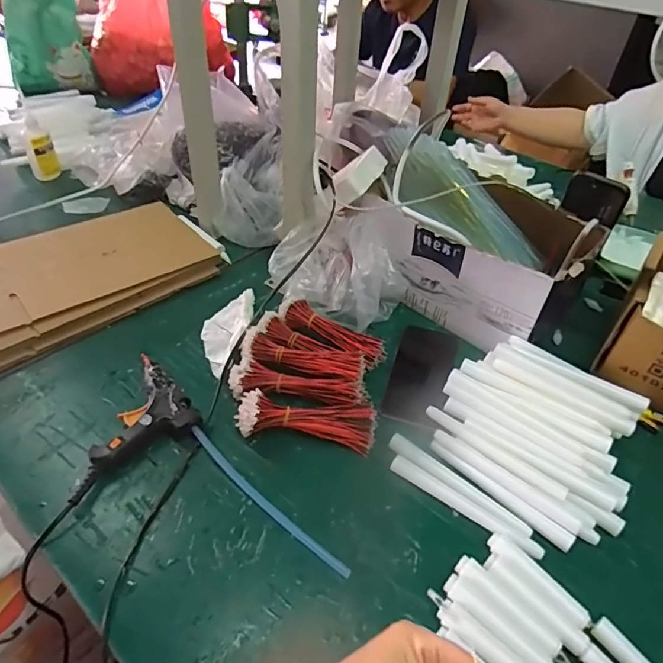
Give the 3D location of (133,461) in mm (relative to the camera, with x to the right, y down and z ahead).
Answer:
(-197, 129, 468)

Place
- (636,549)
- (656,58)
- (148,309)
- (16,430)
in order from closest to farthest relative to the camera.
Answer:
1. (636,549)
2. (16,430)
3. (148,309)
4. (656,58)

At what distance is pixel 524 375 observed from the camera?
52.8 cm

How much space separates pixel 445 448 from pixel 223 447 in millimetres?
228

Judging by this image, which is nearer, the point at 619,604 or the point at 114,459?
the point at 619,604

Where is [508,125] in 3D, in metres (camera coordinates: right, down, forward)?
(0.472, -0.549, 1.255)

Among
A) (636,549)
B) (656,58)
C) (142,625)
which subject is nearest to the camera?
(142,625)

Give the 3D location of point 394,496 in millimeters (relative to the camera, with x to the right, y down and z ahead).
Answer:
(61, 161, 460)

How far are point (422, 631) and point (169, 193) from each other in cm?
78.3

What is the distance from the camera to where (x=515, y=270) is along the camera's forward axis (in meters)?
0.521

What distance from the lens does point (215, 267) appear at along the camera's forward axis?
0.699m

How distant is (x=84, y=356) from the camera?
57.6 cm

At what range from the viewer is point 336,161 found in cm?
77.3

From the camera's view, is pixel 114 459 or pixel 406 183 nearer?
pixel 114 459

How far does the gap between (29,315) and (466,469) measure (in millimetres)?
547

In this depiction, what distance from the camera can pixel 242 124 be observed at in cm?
87.5

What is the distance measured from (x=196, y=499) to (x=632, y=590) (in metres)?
0.394

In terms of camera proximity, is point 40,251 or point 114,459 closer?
point 114,459

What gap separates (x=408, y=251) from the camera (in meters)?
0.627

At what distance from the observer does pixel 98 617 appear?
0.366 meters

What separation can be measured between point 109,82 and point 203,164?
754mm

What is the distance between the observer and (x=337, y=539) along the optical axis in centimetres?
42.5

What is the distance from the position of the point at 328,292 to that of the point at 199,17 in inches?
14.54
